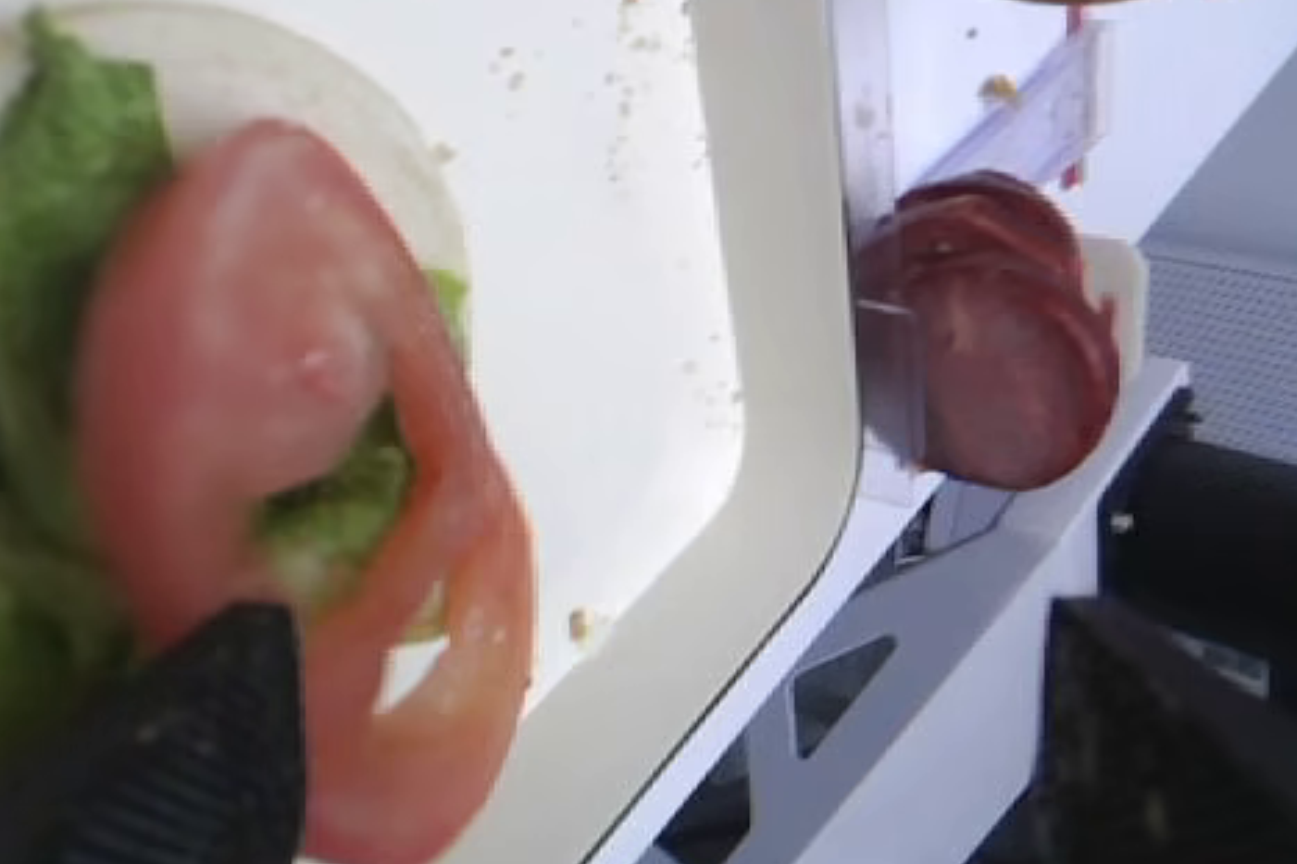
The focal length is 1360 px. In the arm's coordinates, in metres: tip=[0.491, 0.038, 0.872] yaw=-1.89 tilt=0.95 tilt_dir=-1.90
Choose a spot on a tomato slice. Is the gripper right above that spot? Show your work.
Tomato slice: pixel (276, 420)
Going straight down, the gripper lands at: (302, 546)
Error right in the picture ~ -0.002 m
Error up in the picture ~ 0.015 m
Picture right, in the arm's axes = (cos(yaw), sin(yaw)) = (cos(-1.89), sin(-1.89)) = (-0.314, -0.949)
Picture up, in the arm's axes = (-sin(yaw), cos(yaw)) = (0.949, -0.314)
Move = error right * picture right + error up * picture up = -0.002 * (-0.314, -0.949) + 0.015 * (0.949, -0.314) = (0.015, -0.003) m
New position = tip + move = (0.491, 0.038) + (0.015, -0.003) = (0.506, 0.035) m
Length of the move = sqrt(0.015**2 + (-0.003)**2) = 0.015 m
Lined up (within 0.02 m)? 0.015 < 0.02, so yes
